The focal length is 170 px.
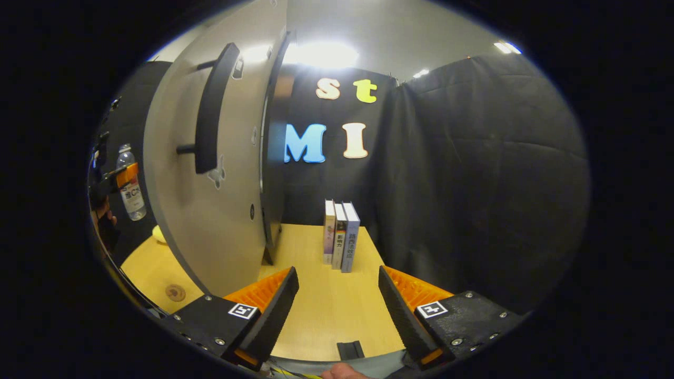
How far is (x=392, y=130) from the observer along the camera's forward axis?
1021 millimetres

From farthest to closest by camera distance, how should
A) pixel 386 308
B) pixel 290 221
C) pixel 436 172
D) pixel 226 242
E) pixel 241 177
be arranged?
pixel 290 221 > pixel 436 172 > pixel 386 308 > pixel 241 177 > pixel 226 242

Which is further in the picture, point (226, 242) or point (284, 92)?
point (284, 92)

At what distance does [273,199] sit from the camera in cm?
52.3

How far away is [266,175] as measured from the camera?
16.39 inches

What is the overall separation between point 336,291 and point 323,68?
61.47 inches

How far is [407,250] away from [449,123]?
0.83m

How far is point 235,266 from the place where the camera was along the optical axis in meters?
0.22

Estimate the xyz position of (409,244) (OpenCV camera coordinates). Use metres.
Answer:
(0.412, 0.332, 0.863)

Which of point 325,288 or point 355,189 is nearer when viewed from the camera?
point 325,288

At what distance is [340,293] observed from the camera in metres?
0.44

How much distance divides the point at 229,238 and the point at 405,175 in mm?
933

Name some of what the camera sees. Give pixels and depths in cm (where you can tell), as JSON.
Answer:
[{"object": "open grey door", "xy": [221, 200], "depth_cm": 19.2}, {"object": "round brown coaster", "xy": [175, 292]}, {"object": "wooden table", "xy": [326, 310], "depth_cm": 36.7}]

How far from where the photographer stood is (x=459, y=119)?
0.59 metres

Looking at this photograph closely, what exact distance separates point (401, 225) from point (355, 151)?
0.58 meters

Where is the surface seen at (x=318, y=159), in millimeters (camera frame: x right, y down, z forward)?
(-119, -231, 1001)

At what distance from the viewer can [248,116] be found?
261 millimetres

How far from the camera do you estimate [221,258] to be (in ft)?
0.57
